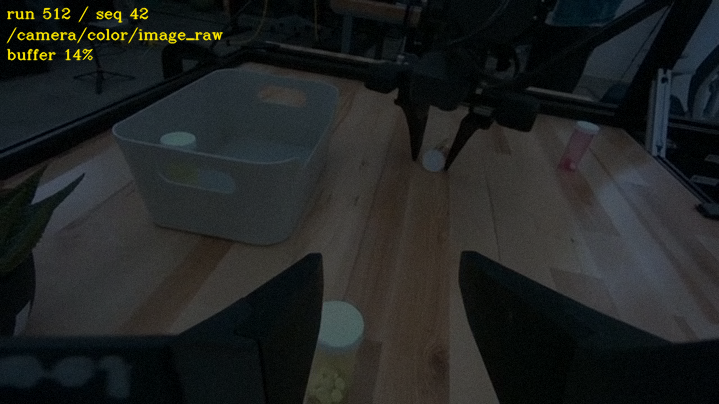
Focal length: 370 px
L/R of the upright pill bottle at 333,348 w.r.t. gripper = left
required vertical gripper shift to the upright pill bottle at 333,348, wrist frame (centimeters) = 6.9 down
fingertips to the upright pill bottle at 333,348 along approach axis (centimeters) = 4.4
